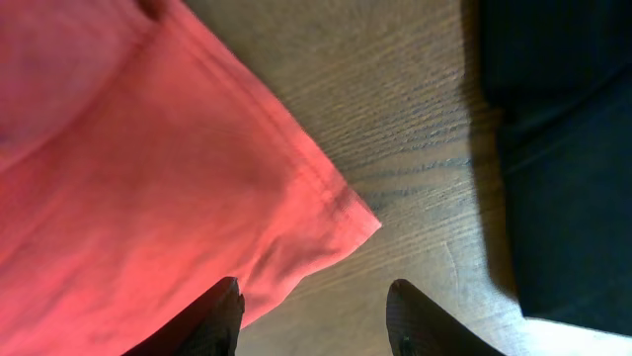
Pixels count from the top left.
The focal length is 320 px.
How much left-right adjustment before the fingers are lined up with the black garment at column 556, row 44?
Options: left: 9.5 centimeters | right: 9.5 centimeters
right: 9.5 centimeters
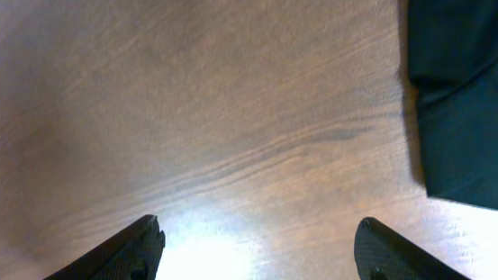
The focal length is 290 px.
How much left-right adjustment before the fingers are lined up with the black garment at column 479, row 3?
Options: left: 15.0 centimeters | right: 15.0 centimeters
right: 15.0 centimeters
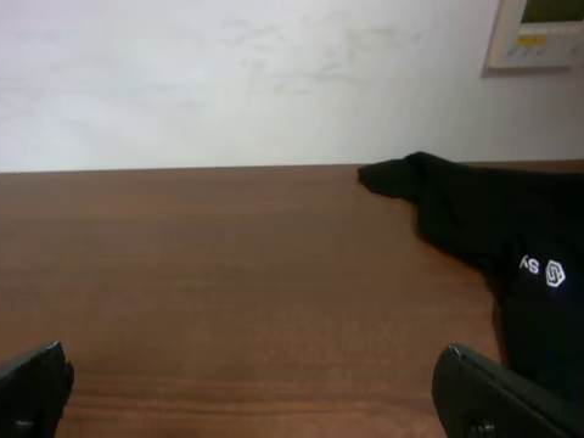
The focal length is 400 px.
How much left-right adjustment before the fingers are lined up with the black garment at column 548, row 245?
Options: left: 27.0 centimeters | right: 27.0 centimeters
right: 27.0 centimeters
